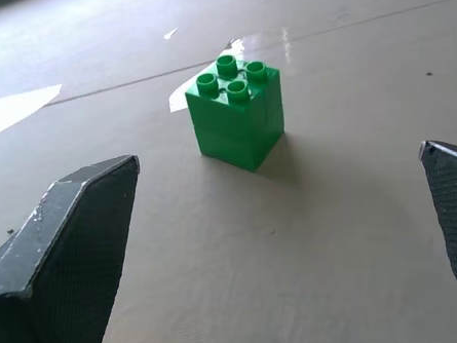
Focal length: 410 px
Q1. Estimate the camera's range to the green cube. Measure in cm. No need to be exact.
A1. Its depth is about 17 cm.

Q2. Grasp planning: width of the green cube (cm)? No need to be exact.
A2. Close to 5 cm.

